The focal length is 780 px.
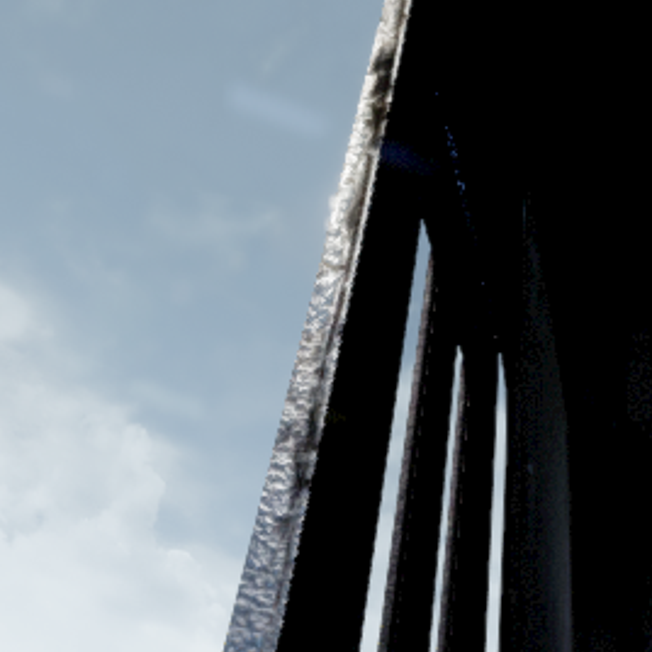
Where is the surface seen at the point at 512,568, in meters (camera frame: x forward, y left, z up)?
(5.00, -1.07, -1.43)

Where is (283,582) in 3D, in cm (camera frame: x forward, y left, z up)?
(322, 19, -102)

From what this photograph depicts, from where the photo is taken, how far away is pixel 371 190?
4.62m

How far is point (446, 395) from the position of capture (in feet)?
22.0

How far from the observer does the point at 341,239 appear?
443 cm

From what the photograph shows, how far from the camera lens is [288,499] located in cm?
346

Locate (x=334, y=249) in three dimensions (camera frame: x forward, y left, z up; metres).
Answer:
(4.40, -0.02, 0.44)

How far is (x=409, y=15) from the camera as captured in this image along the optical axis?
5840 millimetres

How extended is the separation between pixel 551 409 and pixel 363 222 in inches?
177

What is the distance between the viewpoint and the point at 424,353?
6.15 meters

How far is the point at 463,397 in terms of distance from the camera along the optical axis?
25.2ft

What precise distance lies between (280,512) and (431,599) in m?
2.76

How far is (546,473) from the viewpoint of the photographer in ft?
24.1

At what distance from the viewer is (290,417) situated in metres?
3.74
